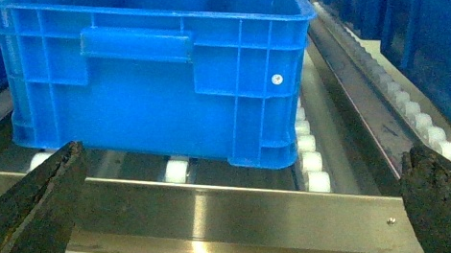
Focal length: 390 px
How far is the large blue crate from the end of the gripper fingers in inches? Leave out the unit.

10.8

